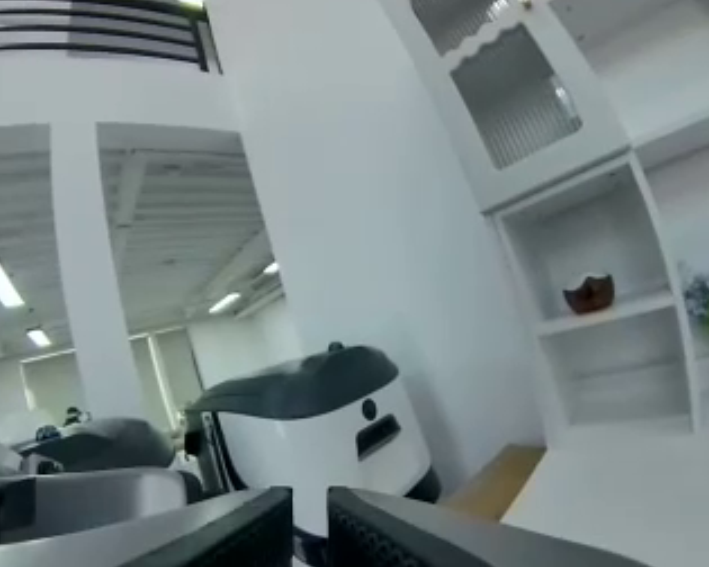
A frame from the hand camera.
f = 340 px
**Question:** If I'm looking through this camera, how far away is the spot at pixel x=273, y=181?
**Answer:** About 1.662 meters from the camera.

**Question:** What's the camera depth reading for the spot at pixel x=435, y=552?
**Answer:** Approximately 0.061 meters.

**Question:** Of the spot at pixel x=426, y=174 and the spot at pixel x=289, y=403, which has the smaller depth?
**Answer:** Closer: the spot at pixel x=289, y=403

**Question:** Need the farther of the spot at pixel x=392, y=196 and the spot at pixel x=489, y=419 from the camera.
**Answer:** I'd go with the spot at pixel x=392, y=196.

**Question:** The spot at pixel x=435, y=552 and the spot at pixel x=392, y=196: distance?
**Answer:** Close to 1.164 meters.

